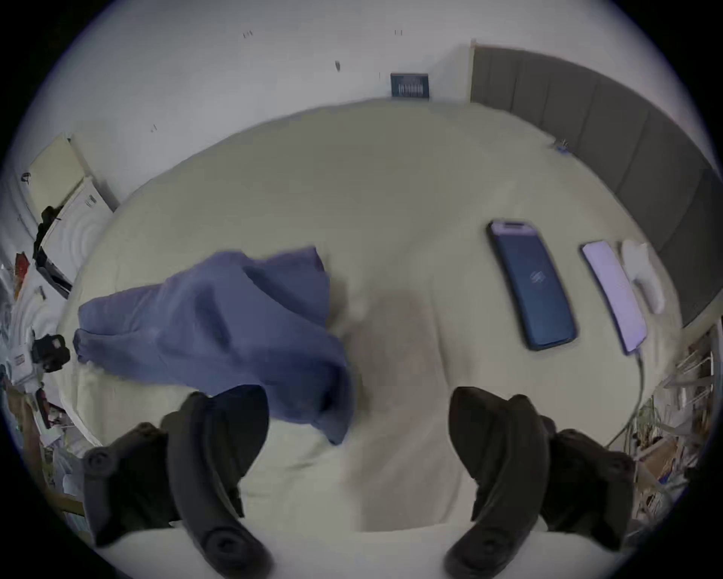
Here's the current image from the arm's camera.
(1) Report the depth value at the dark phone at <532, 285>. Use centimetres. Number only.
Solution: 17.9
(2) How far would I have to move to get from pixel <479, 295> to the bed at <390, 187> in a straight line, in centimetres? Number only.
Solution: 18.6
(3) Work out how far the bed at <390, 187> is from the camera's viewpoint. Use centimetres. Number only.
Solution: 27.4
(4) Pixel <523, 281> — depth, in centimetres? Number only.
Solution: 18.3
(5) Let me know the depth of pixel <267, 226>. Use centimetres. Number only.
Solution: 25.9
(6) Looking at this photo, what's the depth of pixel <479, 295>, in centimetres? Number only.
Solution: 18.7
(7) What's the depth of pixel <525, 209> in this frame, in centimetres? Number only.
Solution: 23.3
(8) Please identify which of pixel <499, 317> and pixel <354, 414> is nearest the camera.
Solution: pixel <354, 414>
